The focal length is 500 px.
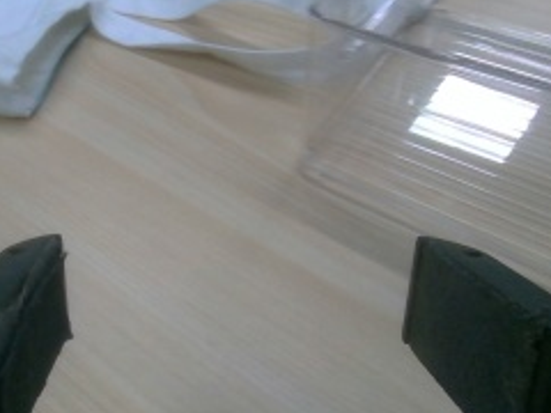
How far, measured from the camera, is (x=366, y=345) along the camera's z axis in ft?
0.609

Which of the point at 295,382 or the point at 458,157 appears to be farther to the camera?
the point at 458,157

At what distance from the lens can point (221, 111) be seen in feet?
0.858

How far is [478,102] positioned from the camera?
0.887 ft

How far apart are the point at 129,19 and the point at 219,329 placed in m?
0.208

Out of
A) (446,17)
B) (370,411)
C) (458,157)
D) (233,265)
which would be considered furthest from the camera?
(446,17)

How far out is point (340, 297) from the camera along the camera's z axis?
0.648 ft

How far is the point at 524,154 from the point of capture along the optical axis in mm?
249

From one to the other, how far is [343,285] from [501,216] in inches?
2.99

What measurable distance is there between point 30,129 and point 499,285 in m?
0.239

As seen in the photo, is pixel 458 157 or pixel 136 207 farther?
pixel 458 157

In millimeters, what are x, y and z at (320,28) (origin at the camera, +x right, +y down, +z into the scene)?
(25, -105, 310)

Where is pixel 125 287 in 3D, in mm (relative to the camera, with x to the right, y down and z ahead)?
(-61, 33, 194)

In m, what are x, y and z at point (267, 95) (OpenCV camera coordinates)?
(-0.005, -0.059, 0.270)

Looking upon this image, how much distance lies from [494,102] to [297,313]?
156 millimetres

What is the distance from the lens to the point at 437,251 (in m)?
0.096

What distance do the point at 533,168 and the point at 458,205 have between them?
0.043 metres

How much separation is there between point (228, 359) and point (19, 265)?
4.41 inches

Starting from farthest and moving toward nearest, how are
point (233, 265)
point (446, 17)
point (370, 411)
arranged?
point (446, 17) → point (233, 265) → point (370, 411)

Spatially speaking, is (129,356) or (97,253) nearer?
(129,356)

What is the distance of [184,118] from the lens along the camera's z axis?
10.13 inches

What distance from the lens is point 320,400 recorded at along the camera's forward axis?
0.564 feet

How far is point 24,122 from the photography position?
25.3 centimetres
